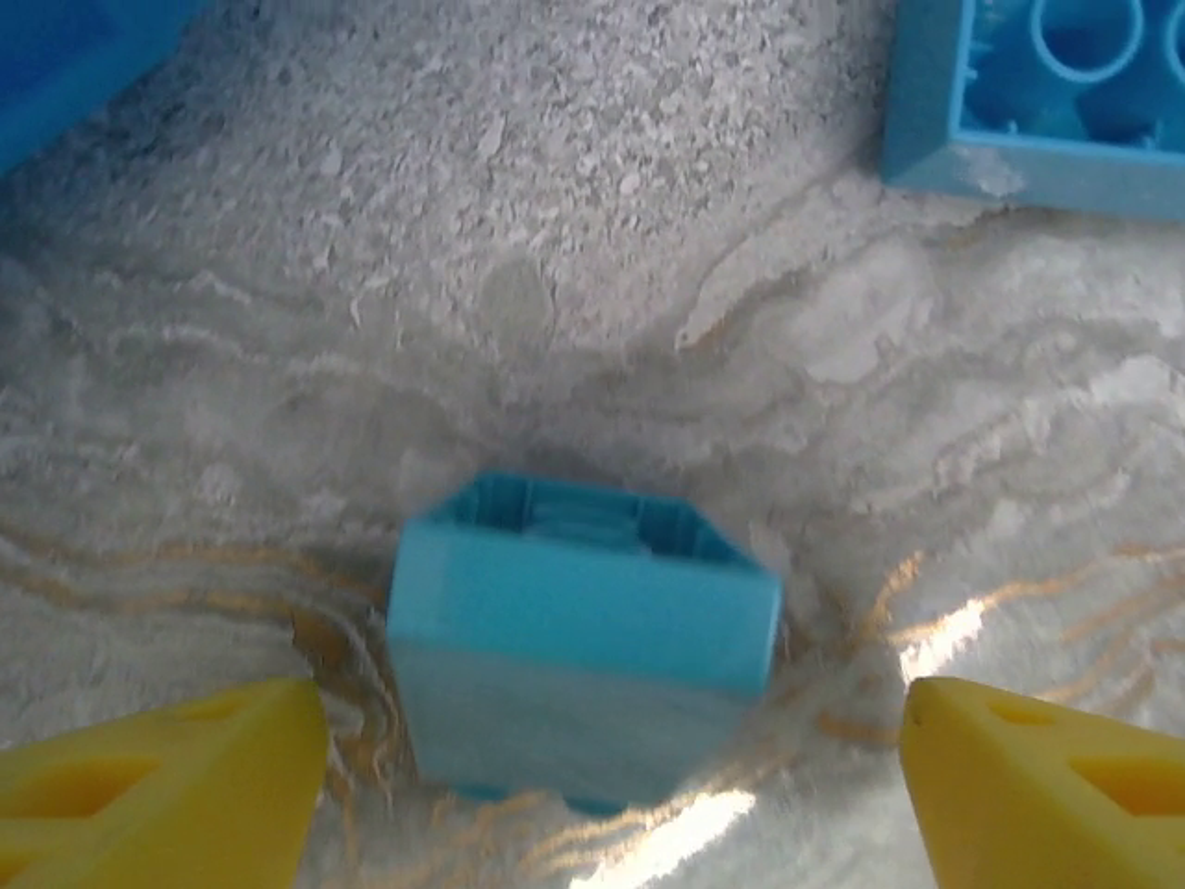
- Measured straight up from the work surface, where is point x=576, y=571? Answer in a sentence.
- Relative to the work surface, the height of point x=576, y=571 is 48 mm.
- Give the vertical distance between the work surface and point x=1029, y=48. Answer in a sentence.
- Relative to the work surface, the height of point x=1029, y=48 is 22 mm.
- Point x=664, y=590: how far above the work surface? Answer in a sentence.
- Point x=664, y=590 is 48 mm above the work surface.
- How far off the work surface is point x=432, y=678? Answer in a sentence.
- Relative to the work surface, the height of point x=432, y=678 is 42 mm.
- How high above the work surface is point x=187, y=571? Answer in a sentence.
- Measured up from the work surface, point x=187, y=571 is at 0 mm.
